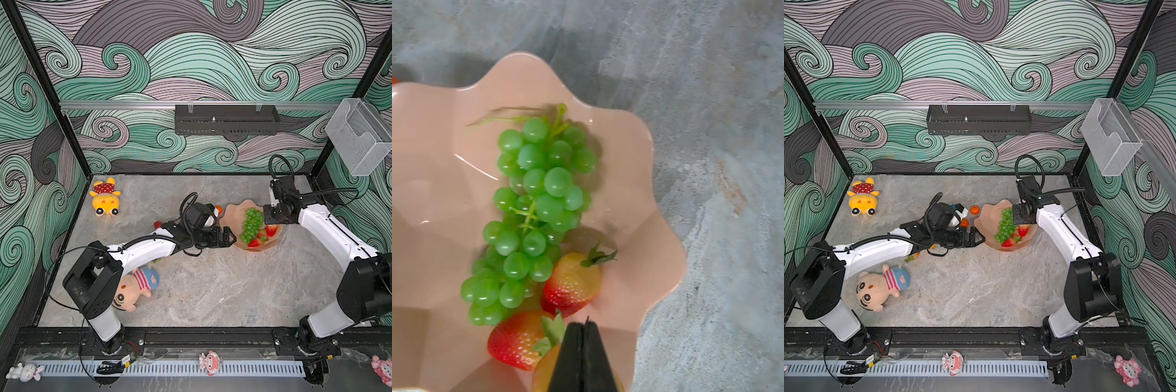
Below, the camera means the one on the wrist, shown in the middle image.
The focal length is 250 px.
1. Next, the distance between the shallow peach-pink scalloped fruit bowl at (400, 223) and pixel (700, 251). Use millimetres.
272 millimetres
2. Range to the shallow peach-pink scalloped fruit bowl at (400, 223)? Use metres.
0.197 metres
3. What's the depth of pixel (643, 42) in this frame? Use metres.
0.256 metres
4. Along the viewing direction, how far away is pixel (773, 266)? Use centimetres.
26.1 centimetres
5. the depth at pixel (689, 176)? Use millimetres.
256 millimetres
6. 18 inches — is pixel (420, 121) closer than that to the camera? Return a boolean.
true
